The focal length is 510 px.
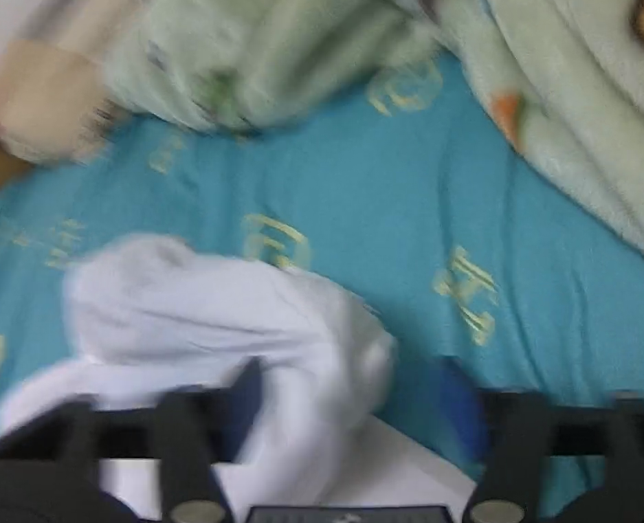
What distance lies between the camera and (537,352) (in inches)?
9.40

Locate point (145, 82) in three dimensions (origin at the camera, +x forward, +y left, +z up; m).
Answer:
(0.568, 0.216, 0.215)

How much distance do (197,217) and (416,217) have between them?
24.7 cm

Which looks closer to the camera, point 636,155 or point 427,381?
point 636,155

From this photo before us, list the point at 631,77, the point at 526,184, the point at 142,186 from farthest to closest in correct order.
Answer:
the point at 142,186 > the point at 526,184 > the point at 631,77

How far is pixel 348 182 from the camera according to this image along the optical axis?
402 millimetres

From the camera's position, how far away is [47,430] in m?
0.079

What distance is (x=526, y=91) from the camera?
28.5cm

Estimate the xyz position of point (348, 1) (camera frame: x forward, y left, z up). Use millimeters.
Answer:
(407, -21, 227)

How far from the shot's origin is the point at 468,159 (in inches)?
13.50

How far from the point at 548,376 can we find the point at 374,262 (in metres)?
0.144

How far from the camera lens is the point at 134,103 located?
2.169 feet

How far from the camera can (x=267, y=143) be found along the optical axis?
19.94 inches

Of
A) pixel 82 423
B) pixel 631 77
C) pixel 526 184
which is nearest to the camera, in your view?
pixel 82 423

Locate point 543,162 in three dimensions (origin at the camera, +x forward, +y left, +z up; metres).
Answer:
(0.274, -0.129, 0.057)

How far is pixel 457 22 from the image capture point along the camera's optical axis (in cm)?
36.6

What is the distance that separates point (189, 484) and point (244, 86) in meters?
0.449

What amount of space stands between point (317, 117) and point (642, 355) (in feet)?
1.213

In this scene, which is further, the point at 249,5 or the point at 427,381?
the point at 249,5

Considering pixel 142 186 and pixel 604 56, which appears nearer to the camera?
pixel 604 56

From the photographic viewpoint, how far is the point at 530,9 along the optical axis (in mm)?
260

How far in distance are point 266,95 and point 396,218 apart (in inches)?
7.78

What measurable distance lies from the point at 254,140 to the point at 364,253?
0.236m
